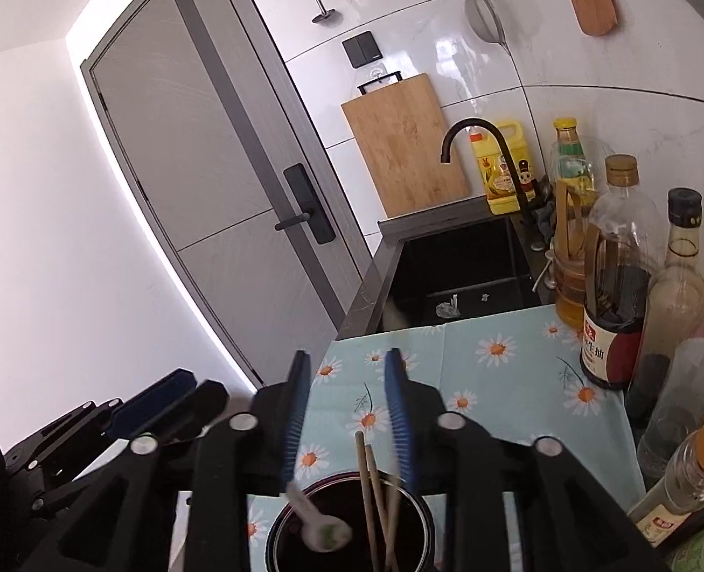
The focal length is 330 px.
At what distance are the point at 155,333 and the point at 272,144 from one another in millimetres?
985

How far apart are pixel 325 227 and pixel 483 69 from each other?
0.694 meters

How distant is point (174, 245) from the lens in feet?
4.372

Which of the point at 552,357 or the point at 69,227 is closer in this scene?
the point at 552,357

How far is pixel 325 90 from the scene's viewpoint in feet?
2.694

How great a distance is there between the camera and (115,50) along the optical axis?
0.844 meters

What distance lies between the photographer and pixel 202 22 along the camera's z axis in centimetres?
75.8

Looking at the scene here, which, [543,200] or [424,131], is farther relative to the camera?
[424,131]

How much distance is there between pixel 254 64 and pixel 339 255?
70.3 cm

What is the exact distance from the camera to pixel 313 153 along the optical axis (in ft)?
3.113

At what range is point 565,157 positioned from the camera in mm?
384

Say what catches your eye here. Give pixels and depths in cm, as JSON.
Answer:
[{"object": "bottles", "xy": [613, 272], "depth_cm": 24.9}, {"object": "flowered cloth", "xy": [500, 385], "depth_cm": 38.7}, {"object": "dark holder", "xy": [349, 541], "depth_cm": 17.6}, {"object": "chopsticks", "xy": [378, 503], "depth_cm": 17.4}, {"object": "sink", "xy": [462, 266], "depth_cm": 90.0}]

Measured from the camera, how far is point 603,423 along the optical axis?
0.263 meters

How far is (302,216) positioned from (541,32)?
864 millimetres

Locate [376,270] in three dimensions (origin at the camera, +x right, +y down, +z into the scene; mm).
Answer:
(61, -39, 835)

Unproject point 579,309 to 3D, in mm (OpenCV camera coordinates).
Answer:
(312, 34, 376)

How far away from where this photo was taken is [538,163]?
30.22 inches
